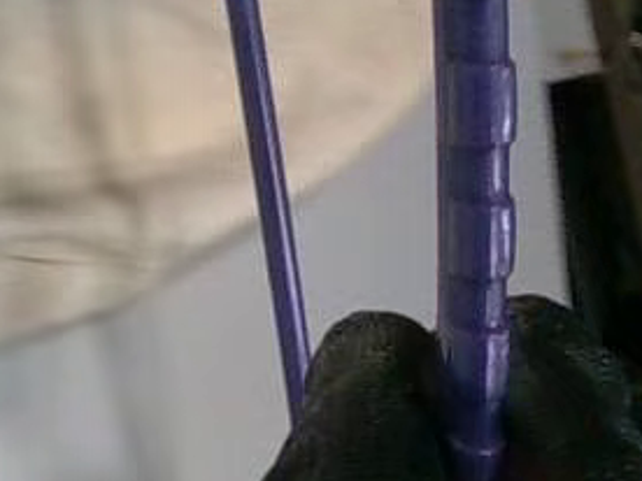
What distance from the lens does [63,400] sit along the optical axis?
0.675 feet

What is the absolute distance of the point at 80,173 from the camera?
0.643 feet

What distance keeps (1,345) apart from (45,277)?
16mm

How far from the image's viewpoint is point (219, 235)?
22.8cm

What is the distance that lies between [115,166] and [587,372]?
0.474 ft

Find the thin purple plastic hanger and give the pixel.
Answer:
(480, 45)

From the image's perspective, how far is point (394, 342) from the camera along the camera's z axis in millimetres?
84

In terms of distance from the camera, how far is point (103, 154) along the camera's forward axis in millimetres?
201

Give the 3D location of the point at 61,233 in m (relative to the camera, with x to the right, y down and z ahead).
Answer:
(-0.053, -0.001, 0.194)

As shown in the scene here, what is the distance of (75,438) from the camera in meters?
0.208

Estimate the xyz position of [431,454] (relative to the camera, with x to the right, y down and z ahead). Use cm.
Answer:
(0.9, 1.7, 7.3)

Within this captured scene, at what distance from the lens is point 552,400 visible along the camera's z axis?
0.074 m

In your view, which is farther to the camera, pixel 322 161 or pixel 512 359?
pixel 322 161

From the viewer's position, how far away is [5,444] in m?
0.192

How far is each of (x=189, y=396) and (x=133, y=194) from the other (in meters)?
0.063

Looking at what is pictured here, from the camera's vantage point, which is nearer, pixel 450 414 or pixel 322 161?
pixel 450 414
